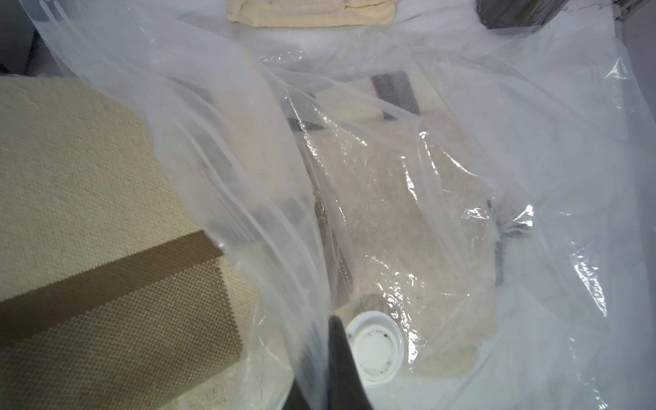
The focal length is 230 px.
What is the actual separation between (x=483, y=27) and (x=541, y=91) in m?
0.118

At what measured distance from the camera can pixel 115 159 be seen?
0.167m

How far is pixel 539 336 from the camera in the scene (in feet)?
0.850

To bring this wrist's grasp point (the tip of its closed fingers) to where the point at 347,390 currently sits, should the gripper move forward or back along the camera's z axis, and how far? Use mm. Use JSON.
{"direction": "back", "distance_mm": 35}

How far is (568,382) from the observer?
25.7cm

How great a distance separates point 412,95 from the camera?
300 mm

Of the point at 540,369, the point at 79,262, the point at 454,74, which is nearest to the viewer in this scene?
the point at 79,262

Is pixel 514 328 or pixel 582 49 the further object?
pixel 582 49

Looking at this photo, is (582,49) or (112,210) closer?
(112,210)

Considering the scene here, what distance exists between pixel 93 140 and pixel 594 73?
605 millimetres

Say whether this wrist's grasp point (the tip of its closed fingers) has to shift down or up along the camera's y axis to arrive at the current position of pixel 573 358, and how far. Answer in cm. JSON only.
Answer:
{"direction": "down", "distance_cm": 11.5}

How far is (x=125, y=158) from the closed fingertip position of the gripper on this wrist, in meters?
0.184

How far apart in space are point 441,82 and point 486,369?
0.327 m

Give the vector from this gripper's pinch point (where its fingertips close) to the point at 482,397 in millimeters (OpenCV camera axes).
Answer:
(167, 141, 147)

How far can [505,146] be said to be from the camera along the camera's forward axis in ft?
0.993

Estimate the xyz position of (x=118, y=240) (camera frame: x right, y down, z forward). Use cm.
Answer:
(-14.0, 2.4, 15.6)

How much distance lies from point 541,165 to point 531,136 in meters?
0.039

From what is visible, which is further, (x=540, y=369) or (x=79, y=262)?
(x=540, y=369)

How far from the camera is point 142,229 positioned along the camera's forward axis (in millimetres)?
162

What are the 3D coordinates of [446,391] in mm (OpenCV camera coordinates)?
(125, 180, 235)

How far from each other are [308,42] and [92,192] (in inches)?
11.16

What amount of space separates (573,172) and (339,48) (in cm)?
34.8

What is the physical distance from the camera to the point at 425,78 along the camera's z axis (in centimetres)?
31.0

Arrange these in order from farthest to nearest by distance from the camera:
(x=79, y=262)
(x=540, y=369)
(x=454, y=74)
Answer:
(x=454, y=74)
(x=540, y=369)
(x=79, y=262)

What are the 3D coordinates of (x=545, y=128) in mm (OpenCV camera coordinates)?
(303, -95, 314)

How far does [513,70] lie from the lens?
1.072 ft

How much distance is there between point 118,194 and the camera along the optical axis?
16.2 cm
